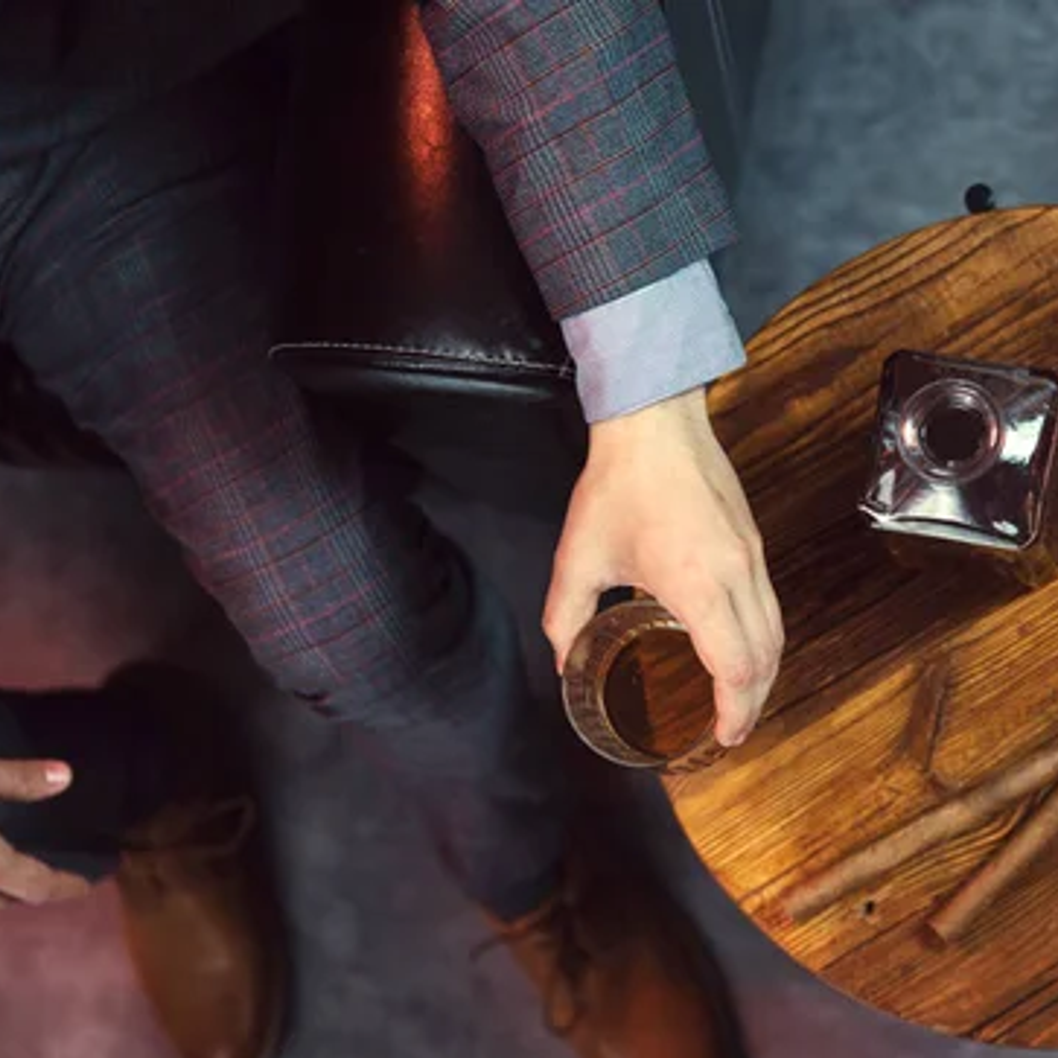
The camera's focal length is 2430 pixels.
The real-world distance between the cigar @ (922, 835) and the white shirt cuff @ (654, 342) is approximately 0.9ft.
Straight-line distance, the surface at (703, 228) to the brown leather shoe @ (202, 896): 2.4ft.
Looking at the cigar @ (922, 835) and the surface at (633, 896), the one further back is the surface at (633, 896).
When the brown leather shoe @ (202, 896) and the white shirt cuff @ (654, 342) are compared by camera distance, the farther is the brown leather shoe.
